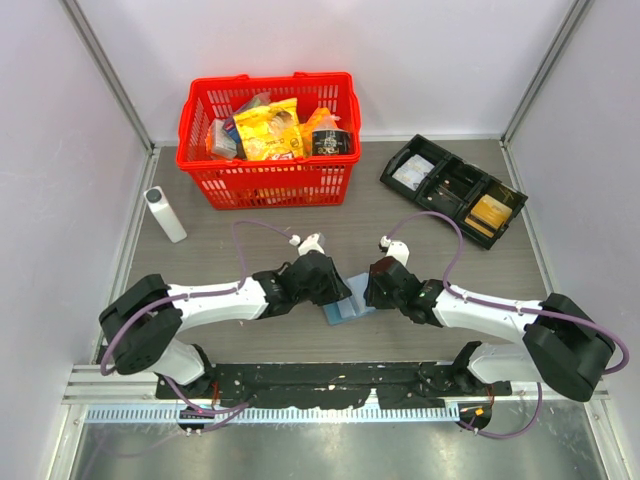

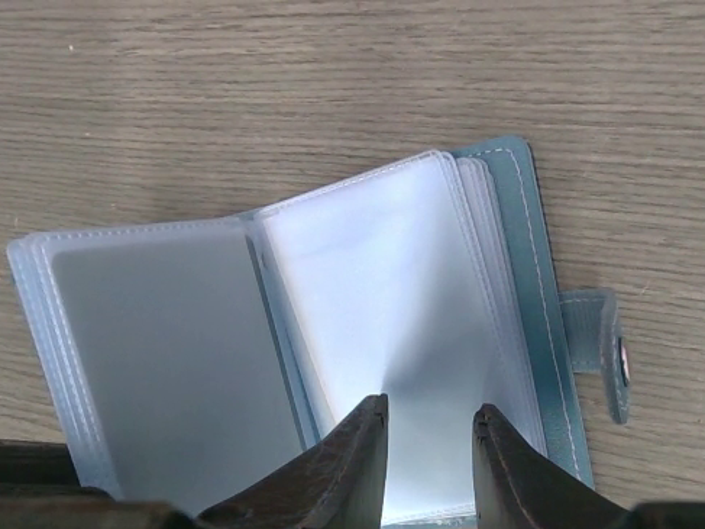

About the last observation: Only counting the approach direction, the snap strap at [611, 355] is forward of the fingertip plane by 0.009 m.
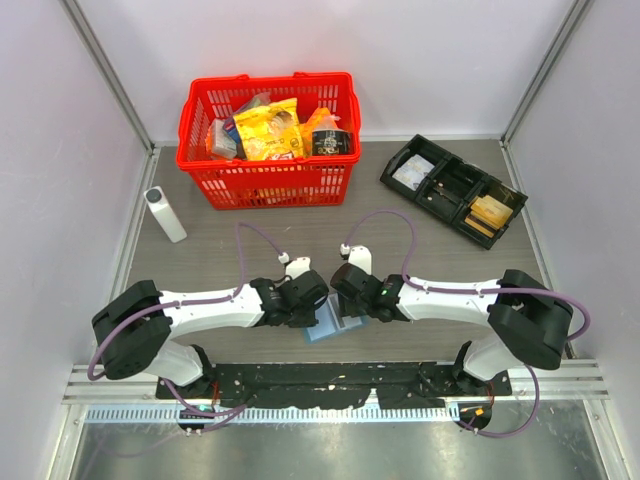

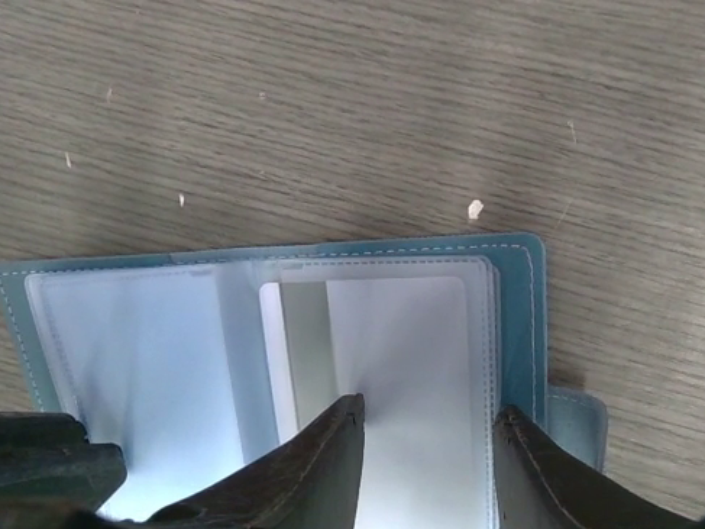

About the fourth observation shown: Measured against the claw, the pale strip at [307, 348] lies left.
